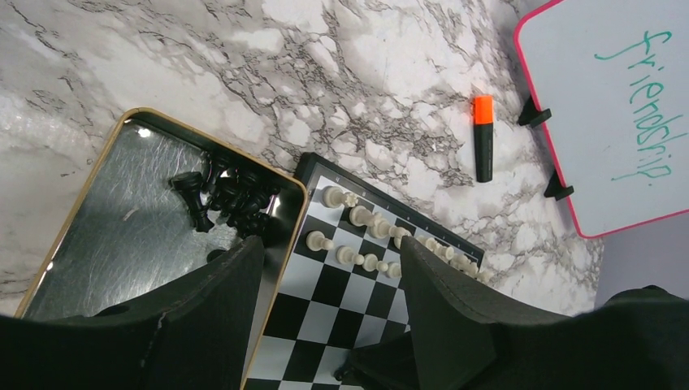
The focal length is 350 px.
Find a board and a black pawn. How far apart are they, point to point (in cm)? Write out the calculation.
Board: pixel (601, 53), depth ~ 43.2 cm
Black pawn: pixel (188, 182), depth ~ 21.8 cm
Gap in the image plane ~ 44.8 cm
Depth gap = 43.2 - 21.8 = 21.4 cm
Distance = sqrt(gap in the image plane**2 + depth gap**2) = sqrt(44.8**2 + 21.4**2) = 49.6 cm
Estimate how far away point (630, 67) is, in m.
0.440
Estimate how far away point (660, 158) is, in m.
0.511
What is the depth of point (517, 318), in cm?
6.4
